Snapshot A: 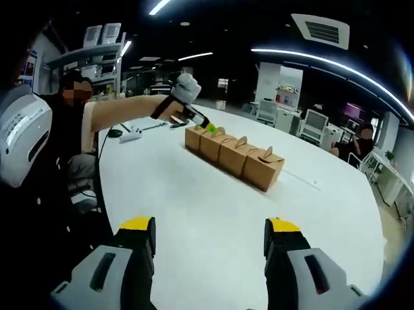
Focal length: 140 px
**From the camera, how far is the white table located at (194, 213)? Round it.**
About 1 foot.

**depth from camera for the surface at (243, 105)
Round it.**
About 17 feet.

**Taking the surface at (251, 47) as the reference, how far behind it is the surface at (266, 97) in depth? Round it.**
About 5 feet.

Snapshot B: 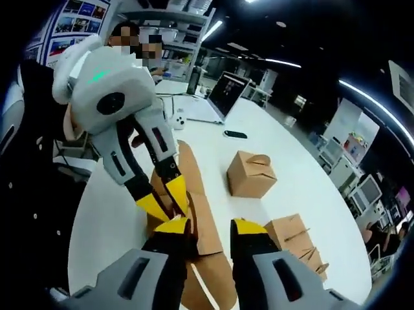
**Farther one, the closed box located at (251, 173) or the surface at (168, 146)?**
The closed box located at (251, 173).

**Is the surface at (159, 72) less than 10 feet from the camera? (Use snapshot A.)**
No.

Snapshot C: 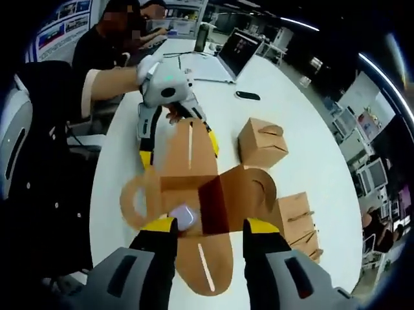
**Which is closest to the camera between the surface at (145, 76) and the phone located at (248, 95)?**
The surface at (145, 76).

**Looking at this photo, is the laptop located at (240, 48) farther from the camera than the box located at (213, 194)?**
Yes.

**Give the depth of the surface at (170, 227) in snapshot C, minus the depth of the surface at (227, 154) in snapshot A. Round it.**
-1 foot.

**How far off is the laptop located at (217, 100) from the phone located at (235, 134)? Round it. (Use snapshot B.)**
About 1 foot.

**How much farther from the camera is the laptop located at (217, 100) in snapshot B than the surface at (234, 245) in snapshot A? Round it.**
2 feet.

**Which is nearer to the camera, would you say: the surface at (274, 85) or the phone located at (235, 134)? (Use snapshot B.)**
The phone located at (235, 134).

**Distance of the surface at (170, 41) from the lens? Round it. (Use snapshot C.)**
About 3 feet.

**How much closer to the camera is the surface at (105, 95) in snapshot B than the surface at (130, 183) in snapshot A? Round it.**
1 foot.

